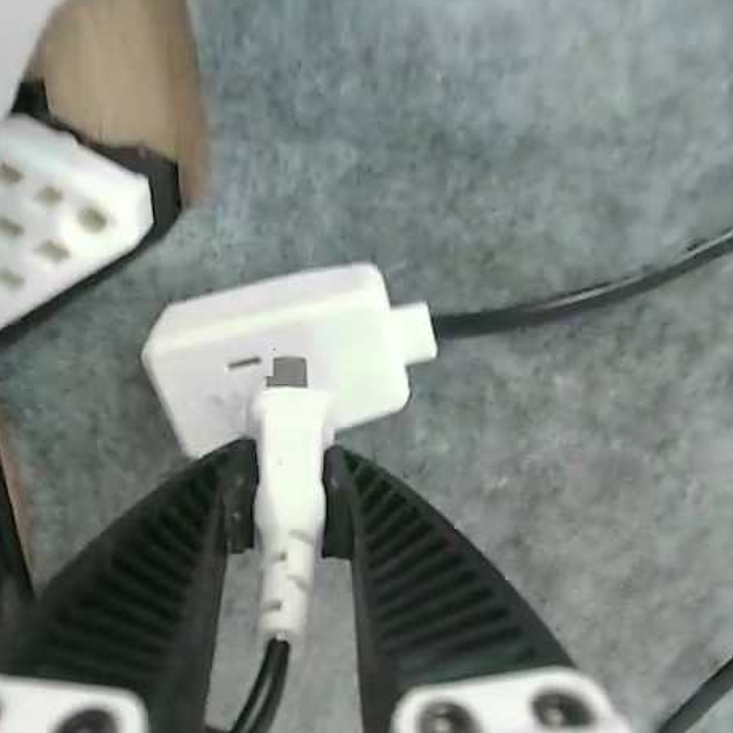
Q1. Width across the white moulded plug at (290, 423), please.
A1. 1.2 cm

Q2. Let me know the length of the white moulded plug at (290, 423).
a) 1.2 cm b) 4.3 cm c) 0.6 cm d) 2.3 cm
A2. b

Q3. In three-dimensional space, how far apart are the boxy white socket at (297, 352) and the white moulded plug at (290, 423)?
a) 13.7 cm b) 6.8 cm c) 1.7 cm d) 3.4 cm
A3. c

